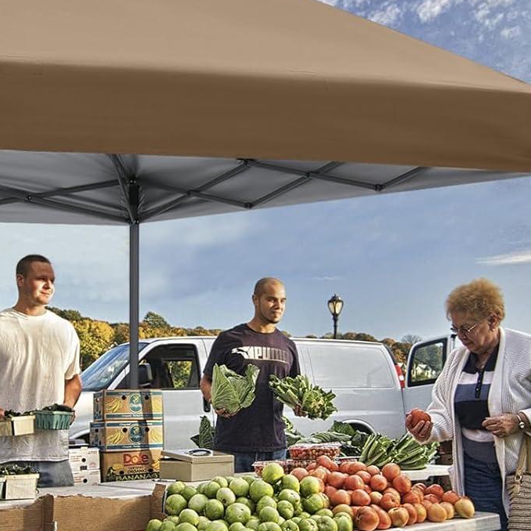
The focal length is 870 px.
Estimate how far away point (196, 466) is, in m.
4.66
